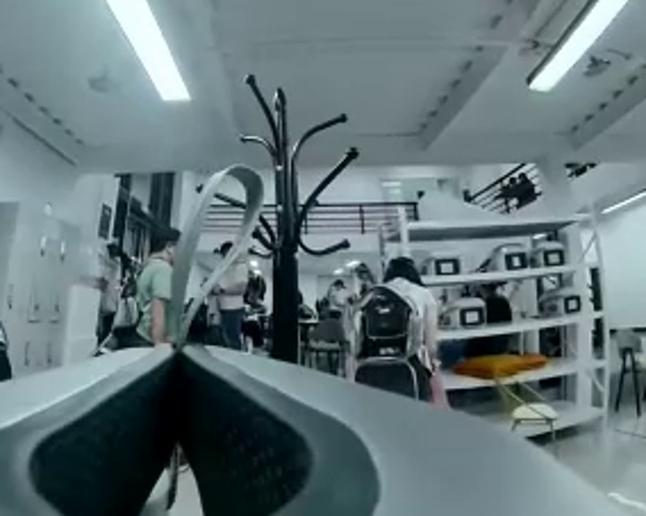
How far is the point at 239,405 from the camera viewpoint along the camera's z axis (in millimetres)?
93

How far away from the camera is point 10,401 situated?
2.20 inches

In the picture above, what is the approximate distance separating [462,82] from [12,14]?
3.35m

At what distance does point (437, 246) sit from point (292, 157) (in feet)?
8.78

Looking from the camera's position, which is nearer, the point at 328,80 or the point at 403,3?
the point at 403,3

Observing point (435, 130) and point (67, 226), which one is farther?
point (435, 130)

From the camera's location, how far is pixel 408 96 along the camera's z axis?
2.87 m

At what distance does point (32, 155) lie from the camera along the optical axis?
7.566ft

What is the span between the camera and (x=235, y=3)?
161.6cm

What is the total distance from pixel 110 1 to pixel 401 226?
2482 mm

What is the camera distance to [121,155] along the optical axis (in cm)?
311.0

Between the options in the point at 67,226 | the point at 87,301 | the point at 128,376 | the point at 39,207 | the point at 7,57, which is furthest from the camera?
the point at 87,301

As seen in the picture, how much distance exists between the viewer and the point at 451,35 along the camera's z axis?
2.16 meters

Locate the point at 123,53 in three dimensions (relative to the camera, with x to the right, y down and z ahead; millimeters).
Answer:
(-1282, -1402, 1795)

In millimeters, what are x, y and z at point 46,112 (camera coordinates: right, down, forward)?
(-2492, -1302, 2270)

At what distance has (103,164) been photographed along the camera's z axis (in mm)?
3062

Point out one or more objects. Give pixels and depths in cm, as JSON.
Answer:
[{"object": "rack", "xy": [290, 189], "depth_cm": 74.8}]

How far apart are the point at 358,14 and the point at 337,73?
1.953 feet
